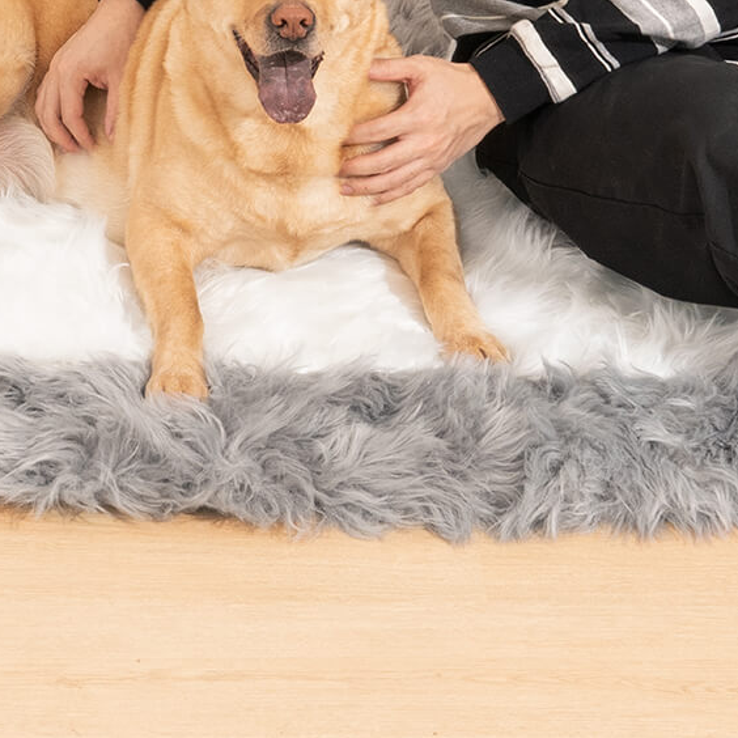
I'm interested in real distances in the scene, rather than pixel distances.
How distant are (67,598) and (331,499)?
12.0 inches

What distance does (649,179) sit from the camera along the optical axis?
1.65 metres

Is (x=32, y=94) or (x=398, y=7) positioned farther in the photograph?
(x=398, y=7)

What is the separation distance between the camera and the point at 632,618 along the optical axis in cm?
148

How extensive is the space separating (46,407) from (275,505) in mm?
297

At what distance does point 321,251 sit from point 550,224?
34 cm

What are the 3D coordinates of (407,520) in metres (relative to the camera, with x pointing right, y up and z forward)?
(0.04, -0.17, 1.56)

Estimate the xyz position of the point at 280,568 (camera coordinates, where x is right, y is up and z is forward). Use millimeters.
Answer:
(-95, -213, 1508)

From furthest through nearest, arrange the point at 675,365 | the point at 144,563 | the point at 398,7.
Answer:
the point at 398,7 → the point at 675,365 → the point at 144,563

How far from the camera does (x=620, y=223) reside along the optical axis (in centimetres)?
172

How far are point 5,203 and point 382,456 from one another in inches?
30.7

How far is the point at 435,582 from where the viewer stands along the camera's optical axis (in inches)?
59.1

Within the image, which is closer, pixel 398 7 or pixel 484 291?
pixel 484 291

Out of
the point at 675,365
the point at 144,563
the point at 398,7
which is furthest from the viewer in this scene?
the point at 398,7

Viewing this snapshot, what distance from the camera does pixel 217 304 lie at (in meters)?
1.85

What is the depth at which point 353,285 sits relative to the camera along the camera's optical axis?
189 centimetres

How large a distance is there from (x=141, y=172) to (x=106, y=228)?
135 mm

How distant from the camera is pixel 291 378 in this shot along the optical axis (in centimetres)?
168

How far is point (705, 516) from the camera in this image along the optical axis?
5.21 feet

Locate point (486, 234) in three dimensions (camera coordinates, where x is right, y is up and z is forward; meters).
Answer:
(0.17, 0.19, 2.00)

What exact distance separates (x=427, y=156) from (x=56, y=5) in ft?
2.20

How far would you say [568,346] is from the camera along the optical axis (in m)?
1.80
